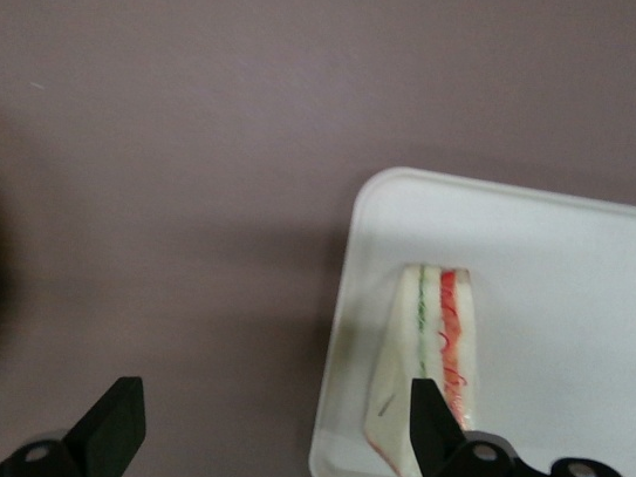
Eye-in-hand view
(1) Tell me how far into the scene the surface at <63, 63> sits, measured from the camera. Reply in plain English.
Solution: The distance from the camera to the surface at <63, 63> is 31.9 centimeters.
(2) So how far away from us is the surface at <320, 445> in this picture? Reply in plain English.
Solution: The distance between the lens and the surface at <320, 445> is 36.1 centimeters.
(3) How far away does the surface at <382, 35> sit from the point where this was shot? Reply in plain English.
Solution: The range from the camera to the surface at <382, 35> is 31.5 centimeters.
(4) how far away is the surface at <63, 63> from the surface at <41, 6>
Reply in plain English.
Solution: The 3D distance between the surface at <41, 6> and the surface at <63, 63> comes to 4.0 centimeters.
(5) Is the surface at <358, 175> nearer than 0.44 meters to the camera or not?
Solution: Yes
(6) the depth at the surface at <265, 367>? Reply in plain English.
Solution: The z-distance from the camera to the surface at <265, 367> is 35.7 centimeters.
